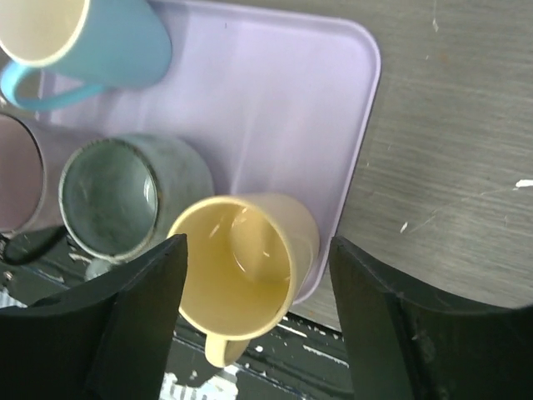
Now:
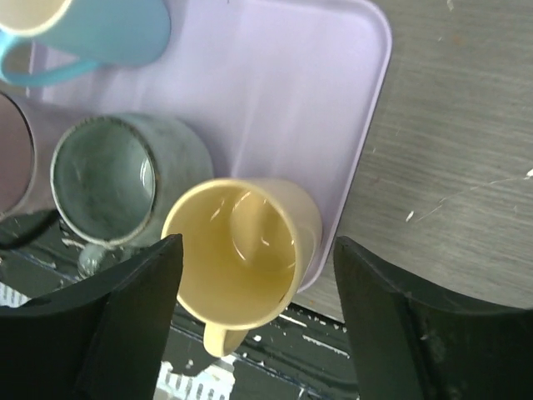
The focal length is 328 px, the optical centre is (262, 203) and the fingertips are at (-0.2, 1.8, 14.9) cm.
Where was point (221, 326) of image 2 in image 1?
[222, 336]
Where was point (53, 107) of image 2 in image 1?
[62, 128]
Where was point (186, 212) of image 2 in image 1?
[187, 227]
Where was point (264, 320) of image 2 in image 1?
[263, 329]
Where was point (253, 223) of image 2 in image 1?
[252, 238]
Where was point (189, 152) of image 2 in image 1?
[190, 169]
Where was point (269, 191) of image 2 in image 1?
[266, 206]
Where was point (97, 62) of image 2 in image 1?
[102, 86]
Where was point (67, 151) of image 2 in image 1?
[75, 171]
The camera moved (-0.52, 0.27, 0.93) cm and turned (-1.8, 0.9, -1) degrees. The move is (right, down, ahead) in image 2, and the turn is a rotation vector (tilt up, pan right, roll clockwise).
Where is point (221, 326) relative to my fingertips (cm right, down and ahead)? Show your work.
In image 1: (222, 336)
Lens distortion: small
Corrected for the turn = (222, 336) rotated by (1.8, -0.9, 1) degrees = (215, 324)
Disparity in x = 215 - 221 = -6 px, too small to triangulate
Depth by eye ≈ 17.5 cm
Right of the camera = (x - centre x) · depth / focal length = (221 - 262) · 17.5 / 328 = -2.2 cm
Down from the camera = (y - centre y) · depth / focal length = (326 - 203) · 17.5 / 328 = 6.6 cm
Offset = (right, down, depth) - fingertips = (-2.2, 6.6, 17.5) - (-0.2, 1.8, 14.9) = (-2.0, 4.8, 2.6) cm
Between the fingers? no
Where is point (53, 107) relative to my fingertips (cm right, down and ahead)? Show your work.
In image 1: (62, 128)
Lens distortion: small
Corrected for the turn = (62, 128) rotated by (1.8, -0.9, 1) degrees = (55, 113)
Disparity in y = 113 - 107 = 6 px, too small to triangulate
Depth by eye ≈ 25.9 cm
Right of the camera ≈ -16.7 cm
Down from the camera ≈ -7.7 cm
Offset = (right, down, depth) - fingertips = (-16.7, -7.7, 25.9) - (-0.2, 1.8, 14.9) = (-16.5, -9.5, 11.0) cm
Between the fingers? no
